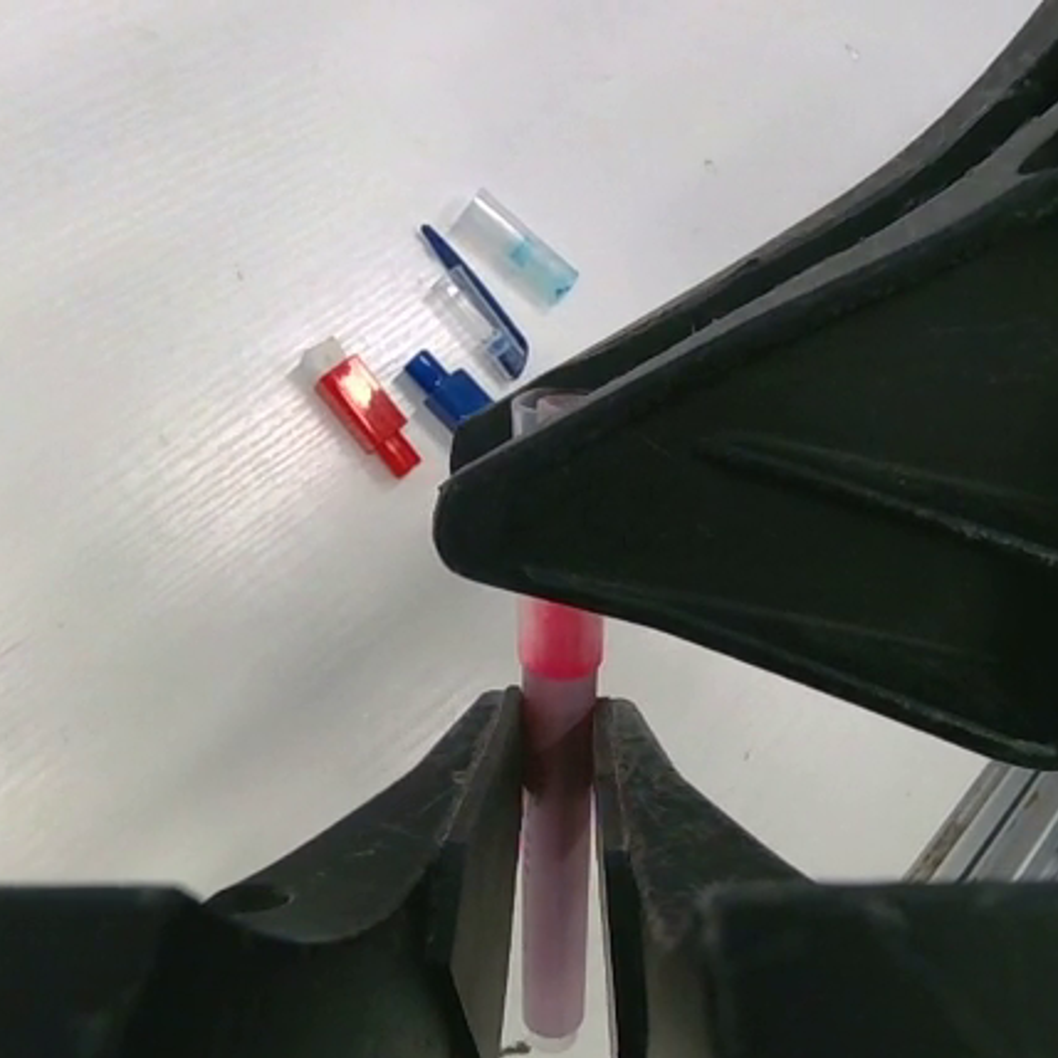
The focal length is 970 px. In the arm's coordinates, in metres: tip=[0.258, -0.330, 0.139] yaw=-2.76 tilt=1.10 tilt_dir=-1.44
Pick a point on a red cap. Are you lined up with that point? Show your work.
Red cap: at (349, 389)
Where the gripper would land, going straight down: (370, 731)
Error right in the image ≈ -0.011 m
Error up in the image ≈ 0.091 m
Image right, in the arm's axes = (cos(yaw), sin(yaw)) = (cos(-2.76), sin(-2.76)) = (-0.928, -0.372)
Image up, in the arm's axes = (-sin(yaw), cos(yaw)) = (0.372, -0.928)
Move = error right · image right + error up · image up = -0.011 · (-0.928, -0.372) + 0.091 · (0.372, -0.928) = (0.044, -0.080) m
New position = tip + move = (0.258, -0.330) + (0.044, -0.080) = (0.302, -0.410) m
Length of the move = √(0.044² + (-0.080)²) = 0.091 m
Lined up (within 0.02 m)? 0.091 ≥ 0.02, so no
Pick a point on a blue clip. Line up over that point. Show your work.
Blue clip: at (453, 394)
Where the gripper would land, going straight down: (370, 731)
Error right in the image ≈ 0.017 m
Error up in the image ≈ 0.093 m
Image right, in the arm's axes = (cos(yaw), sin(yaw)) = (cos(-2.76), sin(-2.76)) = (-0.928, -0.372)
Image up, in the arm's axes = (-sin(yaw), cos(yaw)) = (0.372, -0.928)
Move = error right · image right + error up · image up = 0.017 · (-0.928, -0.372) + 0.093 · (0.372, -0.928) = (0.019, -0.093) m
New position = tip + move = (0.258, -0.330) + (0.019, -0.093) = (0.277, -0.423) m
Length of the move = √(0.019² + (-0.093)²) = 0.095 m
Lined up before the move (within 0.02 m)? 0.095 ≥ 0.02, so no
